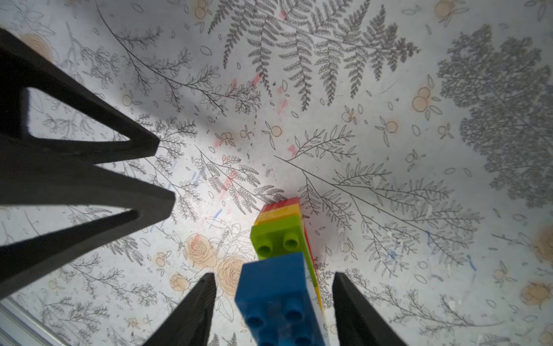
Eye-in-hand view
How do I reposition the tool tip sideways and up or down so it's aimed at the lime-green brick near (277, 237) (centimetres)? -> 0.1 centimeters right; 0.5 centimeters up.
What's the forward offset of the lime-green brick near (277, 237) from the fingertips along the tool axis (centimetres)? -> 2.4 centimeters.
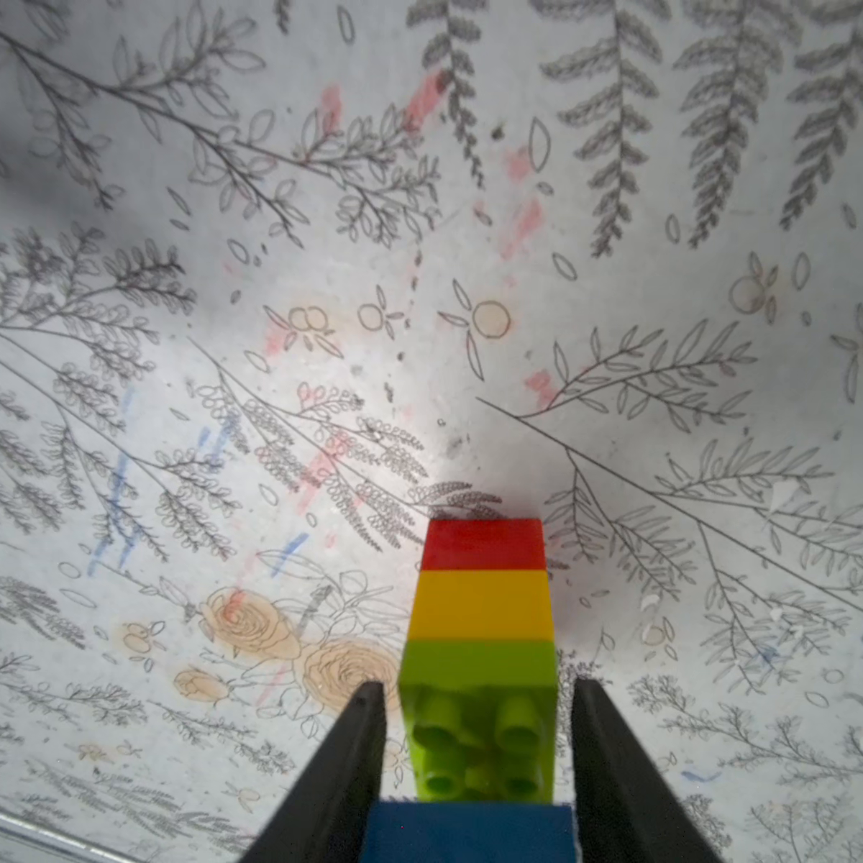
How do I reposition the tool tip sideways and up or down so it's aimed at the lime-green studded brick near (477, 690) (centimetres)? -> 0.1 centimeters left; 0.5 centimeters up.
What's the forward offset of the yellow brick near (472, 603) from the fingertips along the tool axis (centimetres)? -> 1.9 centimeters.
